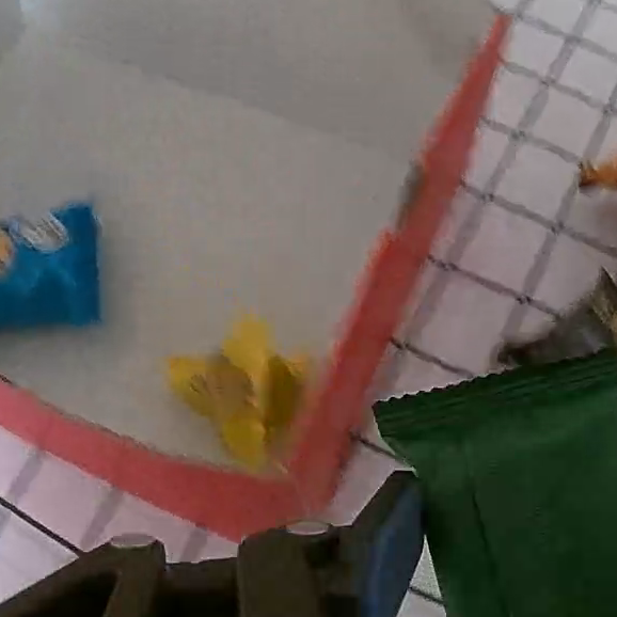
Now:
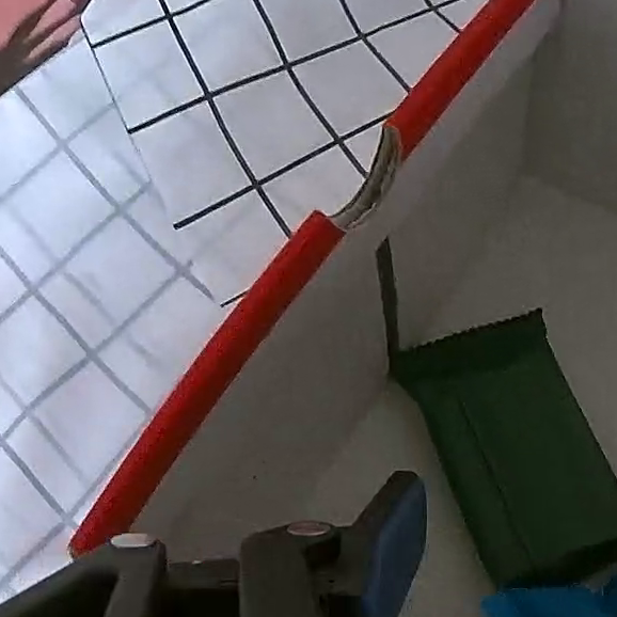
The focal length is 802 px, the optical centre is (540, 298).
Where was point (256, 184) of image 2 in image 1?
out of view
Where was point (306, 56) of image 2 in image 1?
out of view
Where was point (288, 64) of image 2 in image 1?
out of view
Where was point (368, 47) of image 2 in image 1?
out of view
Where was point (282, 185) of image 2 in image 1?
out of view
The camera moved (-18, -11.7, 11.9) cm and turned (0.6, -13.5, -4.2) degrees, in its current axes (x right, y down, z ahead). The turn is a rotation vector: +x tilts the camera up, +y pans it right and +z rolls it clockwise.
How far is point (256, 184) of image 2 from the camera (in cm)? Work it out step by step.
Match in image 1: out of view, so can't triangulate
Depth by eye ~ 29.7 cm
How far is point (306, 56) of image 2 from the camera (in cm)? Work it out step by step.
Match in image 1: out of view, so can't triangulate
Depth by eye ~ 32.3 cm
